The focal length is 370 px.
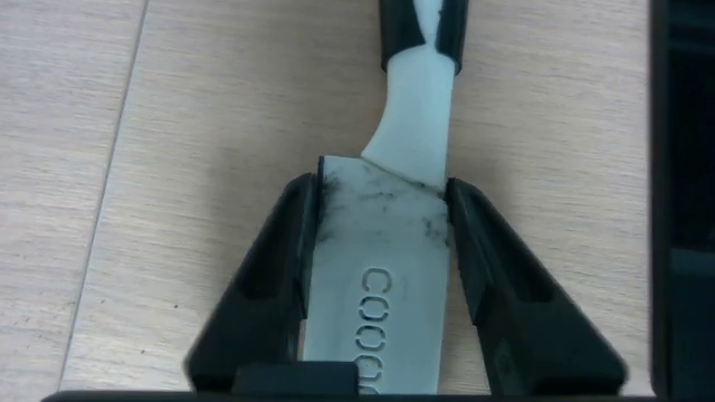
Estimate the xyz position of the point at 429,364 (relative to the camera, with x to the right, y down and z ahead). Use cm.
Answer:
(2.3, 5.1, 11.2)

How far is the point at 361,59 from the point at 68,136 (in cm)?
10.7

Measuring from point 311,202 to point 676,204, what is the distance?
4.81 inches

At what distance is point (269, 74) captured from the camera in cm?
12.8

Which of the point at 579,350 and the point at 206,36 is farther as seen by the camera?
the point at 206,36

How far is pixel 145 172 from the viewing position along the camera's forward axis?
0.127 metres

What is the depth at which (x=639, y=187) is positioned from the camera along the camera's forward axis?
0.123m

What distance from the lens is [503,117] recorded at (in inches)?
4.95

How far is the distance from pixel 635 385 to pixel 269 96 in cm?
15.7

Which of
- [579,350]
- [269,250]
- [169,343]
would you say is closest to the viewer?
[579,350]

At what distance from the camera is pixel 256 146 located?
12.7cm

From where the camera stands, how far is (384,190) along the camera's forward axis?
0.382 ft

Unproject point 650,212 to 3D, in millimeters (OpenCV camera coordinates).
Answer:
(101, 4, 123)

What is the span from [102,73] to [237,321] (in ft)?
0.367

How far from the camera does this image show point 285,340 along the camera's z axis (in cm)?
7.0

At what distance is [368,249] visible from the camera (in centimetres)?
11.4

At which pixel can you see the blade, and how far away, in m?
[384, 262], 0.113 m
